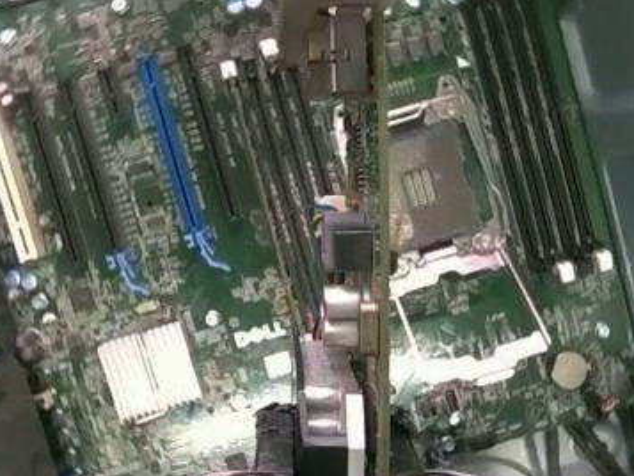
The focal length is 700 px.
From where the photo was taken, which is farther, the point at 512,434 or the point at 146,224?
the point at 512,434

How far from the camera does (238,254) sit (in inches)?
13.93

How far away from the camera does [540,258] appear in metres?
0.357

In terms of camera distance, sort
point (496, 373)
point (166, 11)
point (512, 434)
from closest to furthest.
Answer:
point (496, 373), point (166, 11), point (512, 434)

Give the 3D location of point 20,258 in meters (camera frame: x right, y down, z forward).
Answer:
(-0.144, 0.010, 0.335)

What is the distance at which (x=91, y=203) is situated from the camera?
345mm

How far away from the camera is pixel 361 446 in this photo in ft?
0.388

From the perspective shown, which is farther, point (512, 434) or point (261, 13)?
point (512, 434)

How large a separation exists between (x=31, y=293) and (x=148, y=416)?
0.281 feet

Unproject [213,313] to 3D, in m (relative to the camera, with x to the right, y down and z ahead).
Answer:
(-0.052, 0.038, 0.355)

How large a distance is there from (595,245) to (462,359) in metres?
0.098

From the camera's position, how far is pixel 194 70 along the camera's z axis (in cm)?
33.8

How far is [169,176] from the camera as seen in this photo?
0.340 meters

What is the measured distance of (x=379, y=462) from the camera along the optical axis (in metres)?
0.119

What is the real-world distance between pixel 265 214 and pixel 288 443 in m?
0.226

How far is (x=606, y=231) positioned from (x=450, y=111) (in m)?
0.103

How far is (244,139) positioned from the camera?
13.69 inches

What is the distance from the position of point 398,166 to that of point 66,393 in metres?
0.205

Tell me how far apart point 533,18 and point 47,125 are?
249 millimetres

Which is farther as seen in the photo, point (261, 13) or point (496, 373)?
point (261, 13)

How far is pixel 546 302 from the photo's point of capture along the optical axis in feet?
1.200

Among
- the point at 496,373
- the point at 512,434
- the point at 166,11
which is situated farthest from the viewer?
the point at 512,434

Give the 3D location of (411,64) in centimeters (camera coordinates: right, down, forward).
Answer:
(4.7, -8.7, 35.0)
